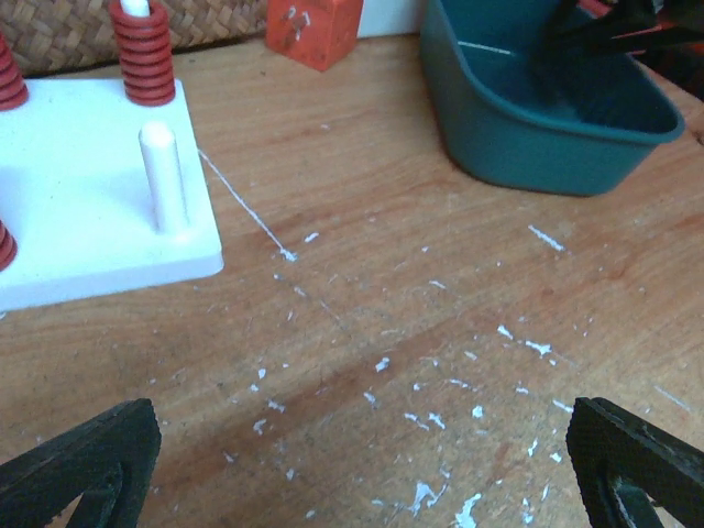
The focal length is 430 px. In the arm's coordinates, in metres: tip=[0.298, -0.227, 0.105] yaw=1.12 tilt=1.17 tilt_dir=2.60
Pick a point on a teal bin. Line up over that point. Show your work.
Teal bin: pixel (529, 142)
Where the gripper would land: (318, 510)
Error right in the image ~ 0.113 m
Error up in the image ~ 0.199 m
Image right, in the arm's axes = (cos(yaw), sin(yaw)) = (cos(1.12), sin(1.12)) = (0.436, 0.900)
Image up, in the arm's axes = (-sin(yaw), cos(yaw)) = (-0.900, 0.436)
Move = error right * image right + error up * image up = 0.113 * (0.436, 0.900) + 0.199 * (-0.900, 0.436) = (-0.130, 0.188) m
Target = tip + move = (0.298, -0.227) + (-0.130, 0.188) = (0.168, -0.039) m
Distance to move = sqrt((-0.130)**2 + 0.188**2) = 0.229 m
Lined up before the move (within 0.02 m)? 0.229 >= 0.02, so no
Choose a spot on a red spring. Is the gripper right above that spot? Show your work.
Red spring: pixel (143, 37)
Where the gripper would land: (318, 510)
Error right in the image ~ -0.120 m
Error up in the image ~ 0.213 m
Image right, in the arm's axes = (cos(yaw), sin(yaw)) = (cos(1.12), sin(1.12)) = (0.436, 0.900)
Image up, in the arm's axes = (-sin(yaw), cos(yaw)) = (-0.900, 0.436)
Move = error right * image right + error up * image up = -0.120 * (0.436, 0.900) + 0.213 * (-0.900, 0.436) = (-0.244, -0.015) m
Target = tip + move = (0.298, -0.227) + (-0.244, -0.015) = (0.054, -0.242) m
Distance to move = sqrt((-0.244)**2 + (-0.015)**2) = 0.244 m
Lined up (within 0.02 m)? 0.244 >= 0.02, so no
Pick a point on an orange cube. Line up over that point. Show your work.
Orange cube: pixel (314, 32)
Where the gripper would land: (318, 510)
Error right in the image ~ -0.031 m
Error up in the image ~ 0.330 m
Image right, in the arm's axes = (cos(yaw), sin(yaw)) = (cos(1.12), sin(1.12)) = (0.436, 0.900)
Image up, in the arm's axes = (-sin(yaw), cos(yaw)) = (-0.900, 0.436)
Move = error right * image right + error up * image up = -0.031 * (0.436, 0.900) + 0.330 * (-0.900, 0.436) = (-0.311, 0.116) m
Target = tip + move = (0.298, -0.227) + (-0.311, 0.116) = (-0.013, -0.111) m
Distance to move = sqrt((-0.311)**2 + 0.116**2) = 0.332 m
Lined up before the move (within 0.02 m)? 0.332 >= 0.02, so no
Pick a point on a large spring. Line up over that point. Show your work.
Large spring: pixel (8, 244)
Where the gripper would land: (318, 510)
Error right in the image ~ -0.141 m
Error up in the image ~ 0.087 m
Image right, in the arm's axes = (cos(yaw), sin(yaw)) = (cos(1.12), sin(1.12)) = (0.436, 0.900)
Image up, in the arm's axes = (-sin(yaw), cos(yaw)) = (-0.900, 0.436)
Move = error right * image right + error up * image up = -0.141 * (0.436, 0.900) + 0.087 * (-0.900, 0.436) = (-0.140, -0.089) m
Target = tip + move = (0.298, -0.227) + (-0.140, -0.089) = (0.158, -0.316) m
Distance to move = sqrt((-0.140)**2 + (-0.089)**2) = 0.166 m
Lined up before the move (within 0.02 m)? 0.166 >= 0.02, so no
